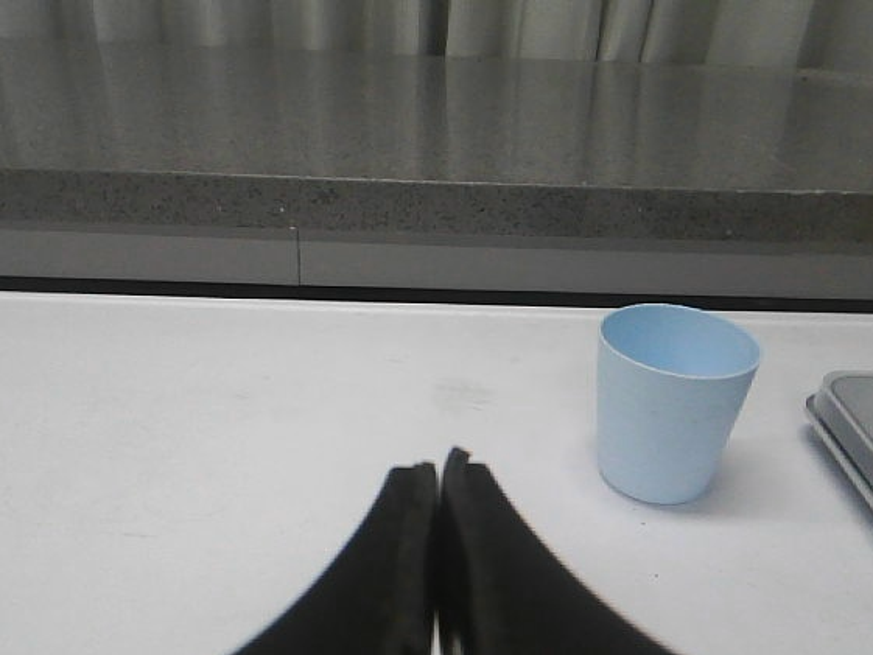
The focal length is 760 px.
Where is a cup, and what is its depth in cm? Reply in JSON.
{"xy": [679, 436], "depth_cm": 35.8}
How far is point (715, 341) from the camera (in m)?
0.396
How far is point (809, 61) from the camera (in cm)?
114.6
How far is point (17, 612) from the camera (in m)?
0.314
